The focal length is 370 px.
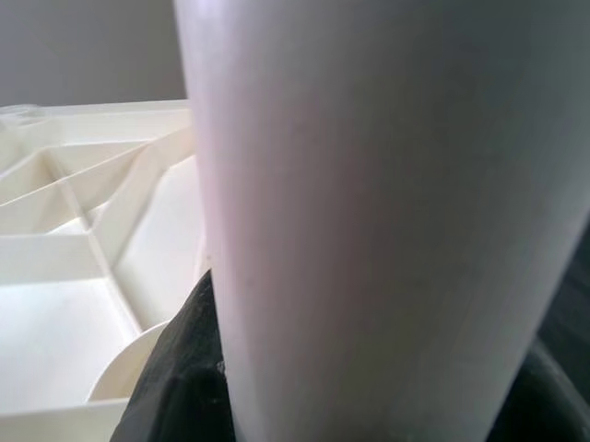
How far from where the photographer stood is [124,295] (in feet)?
0.685

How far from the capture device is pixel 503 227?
4.8 cm

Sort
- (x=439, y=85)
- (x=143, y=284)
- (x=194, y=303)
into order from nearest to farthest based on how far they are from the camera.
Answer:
(x=439, y=85)
(x=194, y=303)
(x=143, y=284)

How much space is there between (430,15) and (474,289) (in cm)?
3.5

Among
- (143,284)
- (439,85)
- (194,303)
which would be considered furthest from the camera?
(143,284)

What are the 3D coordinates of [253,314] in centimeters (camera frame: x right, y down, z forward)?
(-0.6, 1.6, 5.8)

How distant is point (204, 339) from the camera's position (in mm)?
63

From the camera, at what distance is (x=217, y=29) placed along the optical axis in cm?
4.6

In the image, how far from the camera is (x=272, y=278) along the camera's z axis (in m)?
0.054

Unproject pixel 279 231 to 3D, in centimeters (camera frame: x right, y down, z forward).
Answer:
(-0.2, 0.2, 5.1)

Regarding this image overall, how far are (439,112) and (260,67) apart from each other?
0.021 m

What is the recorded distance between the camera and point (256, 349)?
2.33 inches

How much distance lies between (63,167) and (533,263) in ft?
1.359

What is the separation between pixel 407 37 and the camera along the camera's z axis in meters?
0.039

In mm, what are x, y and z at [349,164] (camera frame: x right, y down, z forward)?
(7, -6, 45)

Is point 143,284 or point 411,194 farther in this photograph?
point 143,284

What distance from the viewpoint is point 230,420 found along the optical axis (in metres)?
0.062

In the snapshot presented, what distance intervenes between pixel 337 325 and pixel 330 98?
32 millimetres

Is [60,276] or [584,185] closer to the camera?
[584,185]

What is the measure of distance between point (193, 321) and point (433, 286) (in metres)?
0.041

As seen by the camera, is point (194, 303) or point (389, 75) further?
point (194, 303)

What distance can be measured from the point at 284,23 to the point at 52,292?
23.1 cm

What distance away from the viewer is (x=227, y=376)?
6.1 cm
